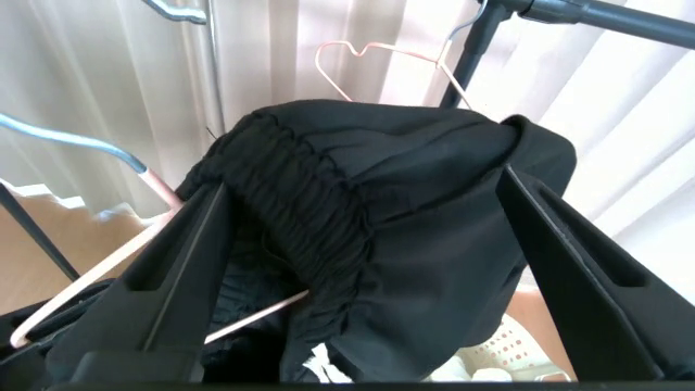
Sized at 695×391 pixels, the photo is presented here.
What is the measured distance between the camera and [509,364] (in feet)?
3.527

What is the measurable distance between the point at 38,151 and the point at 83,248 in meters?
0.411

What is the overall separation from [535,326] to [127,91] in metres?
1.667

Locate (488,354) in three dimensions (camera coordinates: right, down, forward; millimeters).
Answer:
(474, 531, 1149)

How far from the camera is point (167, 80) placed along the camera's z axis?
838 millimetres

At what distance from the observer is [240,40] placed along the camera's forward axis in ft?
2.485

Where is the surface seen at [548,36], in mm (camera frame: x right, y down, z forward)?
(404, -318, 683)

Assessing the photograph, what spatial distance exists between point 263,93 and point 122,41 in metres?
0.324

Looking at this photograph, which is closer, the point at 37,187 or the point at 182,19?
the point at 182,19

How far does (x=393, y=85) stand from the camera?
2.698 feet

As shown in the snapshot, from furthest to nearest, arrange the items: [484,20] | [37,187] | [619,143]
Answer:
[37,187] → [619,143] → [484,20]

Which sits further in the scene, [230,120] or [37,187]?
[37,187]

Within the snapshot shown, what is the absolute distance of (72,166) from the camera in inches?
43.28

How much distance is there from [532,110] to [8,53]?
1.253 m

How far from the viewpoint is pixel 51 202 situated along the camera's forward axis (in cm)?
126.0

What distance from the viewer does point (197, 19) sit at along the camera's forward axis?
70.2 cm

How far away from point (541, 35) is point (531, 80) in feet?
0.353

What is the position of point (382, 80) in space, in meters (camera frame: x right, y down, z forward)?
(0.085, -0.269, 0.812)

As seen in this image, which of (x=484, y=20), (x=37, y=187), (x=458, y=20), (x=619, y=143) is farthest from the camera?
(x=37, y=187)

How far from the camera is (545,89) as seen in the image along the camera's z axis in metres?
0.777

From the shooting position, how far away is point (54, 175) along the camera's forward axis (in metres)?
1.141

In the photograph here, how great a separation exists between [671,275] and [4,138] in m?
2.093

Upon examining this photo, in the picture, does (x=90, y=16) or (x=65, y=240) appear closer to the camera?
(x=90, y=16)
